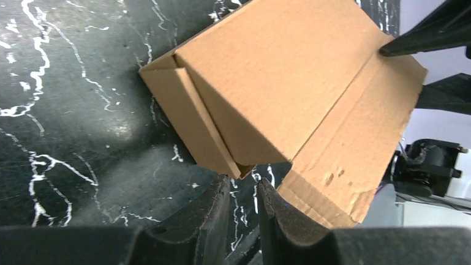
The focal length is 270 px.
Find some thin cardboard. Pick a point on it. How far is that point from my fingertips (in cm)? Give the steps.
Where the fingertips would meet: pixel (242, 181), depth ≈ 14.9 cm
Thin cardboard: pixel (278, 90), depth ≈ 16.0 cm
Ahead = object depth − fingertip depth = 16.0 − 14.9 = 1.1 cm
Right of the fingertips ≈ 2.2 cm
Down from the fingertips ≈ -5.4 cm
Distance = √(ahead² + right² + down²) = √(1.1² + 2.2² + (-5.4)²) = 5.9 cm
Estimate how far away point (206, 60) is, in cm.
14.9
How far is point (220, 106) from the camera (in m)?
0.152
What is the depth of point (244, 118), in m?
0.145
